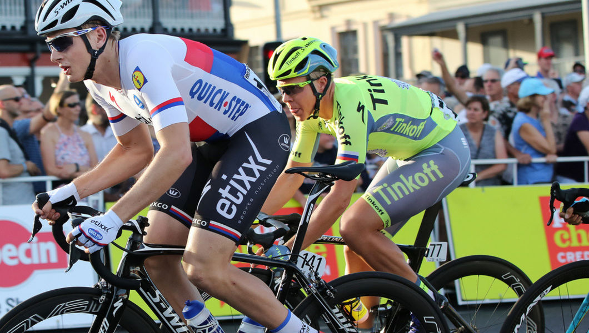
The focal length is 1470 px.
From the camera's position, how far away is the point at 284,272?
722 cm

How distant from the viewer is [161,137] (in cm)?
607

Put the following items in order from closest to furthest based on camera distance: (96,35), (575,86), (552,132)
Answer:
(96,35), (552,132), (575,86)

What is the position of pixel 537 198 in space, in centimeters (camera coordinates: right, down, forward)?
(230, 30, 1390)

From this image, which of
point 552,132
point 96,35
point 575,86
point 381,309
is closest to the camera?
point 96,35

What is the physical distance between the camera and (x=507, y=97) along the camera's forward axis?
1822cm

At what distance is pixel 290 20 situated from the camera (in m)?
57.5

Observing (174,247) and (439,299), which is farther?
(439,299)

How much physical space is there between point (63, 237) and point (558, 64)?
31003 mm

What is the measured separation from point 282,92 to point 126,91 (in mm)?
1673

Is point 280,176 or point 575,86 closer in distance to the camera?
point 280,176

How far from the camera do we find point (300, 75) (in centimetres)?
767

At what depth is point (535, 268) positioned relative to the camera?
13.7 meters

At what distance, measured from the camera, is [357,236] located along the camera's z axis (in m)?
8.00

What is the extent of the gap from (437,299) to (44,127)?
19.8 ft

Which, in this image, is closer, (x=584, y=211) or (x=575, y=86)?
(x=584, y=211)

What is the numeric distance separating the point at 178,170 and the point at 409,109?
2761 millimetres

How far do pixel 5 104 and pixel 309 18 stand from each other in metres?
43.2

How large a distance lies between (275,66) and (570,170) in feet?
27.3

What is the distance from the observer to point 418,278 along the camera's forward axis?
8.22 meters

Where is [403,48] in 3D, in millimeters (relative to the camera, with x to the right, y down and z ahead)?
(3710, -4030, 49781)

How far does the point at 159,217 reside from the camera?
7156 mm

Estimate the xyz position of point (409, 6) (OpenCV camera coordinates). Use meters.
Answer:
(3.85, -5.35, 48.94)
